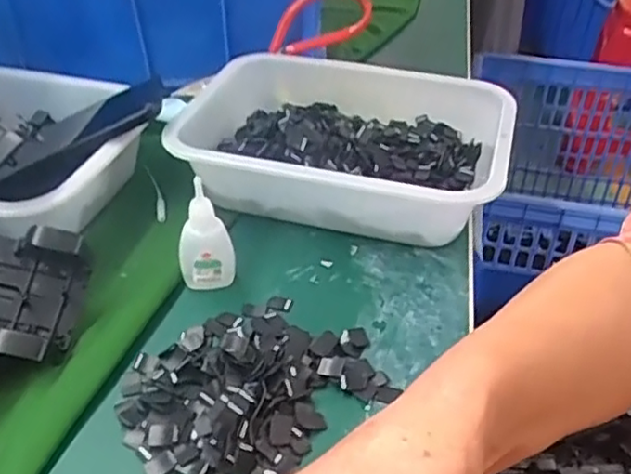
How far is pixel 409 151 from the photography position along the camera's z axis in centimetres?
54.3

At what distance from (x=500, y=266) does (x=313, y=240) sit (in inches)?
29.07

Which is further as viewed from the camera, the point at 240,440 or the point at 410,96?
the point at 410,96

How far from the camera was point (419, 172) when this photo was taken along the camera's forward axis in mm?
528

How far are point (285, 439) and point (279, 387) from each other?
0.029 metres

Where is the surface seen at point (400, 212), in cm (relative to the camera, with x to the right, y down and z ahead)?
(5.7, -1.7, 43.9)

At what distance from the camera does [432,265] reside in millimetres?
459

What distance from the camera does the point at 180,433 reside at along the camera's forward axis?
1.120ft

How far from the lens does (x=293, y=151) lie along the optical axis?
0.509 m

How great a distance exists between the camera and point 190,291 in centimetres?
43.8

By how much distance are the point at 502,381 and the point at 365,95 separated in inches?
15.66

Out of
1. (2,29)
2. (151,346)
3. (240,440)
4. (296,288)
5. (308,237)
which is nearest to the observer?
(240,440)

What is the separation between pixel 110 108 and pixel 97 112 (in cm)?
1.6

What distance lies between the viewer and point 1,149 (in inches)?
15.67

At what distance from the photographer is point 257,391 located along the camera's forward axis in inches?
14.07

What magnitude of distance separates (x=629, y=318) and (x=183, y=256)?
10.64 inches

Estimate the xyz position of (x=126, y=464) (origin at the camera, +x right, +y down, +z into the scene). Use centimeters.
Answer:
(-9.8, 11.7, 33.7)

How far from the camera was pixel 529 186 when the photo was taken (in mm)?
1805

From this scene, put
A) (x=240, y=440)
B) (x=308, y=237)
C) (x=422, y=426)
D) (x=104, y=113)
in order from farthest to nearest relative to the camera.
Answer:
(x=104, y=113)
(x=308, y=237)
(x=240, y=440)
(x=422, y=426)

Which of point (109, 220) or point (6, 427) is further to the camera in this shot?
point (109, 220)

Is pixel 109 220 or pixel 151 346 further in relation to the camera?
pixel 109 220

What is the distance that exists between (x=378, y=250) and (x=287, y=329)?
0.104 meters

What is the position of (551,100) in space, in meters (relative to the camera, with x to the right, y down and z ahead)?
(0.584, -0.336, 1.614)
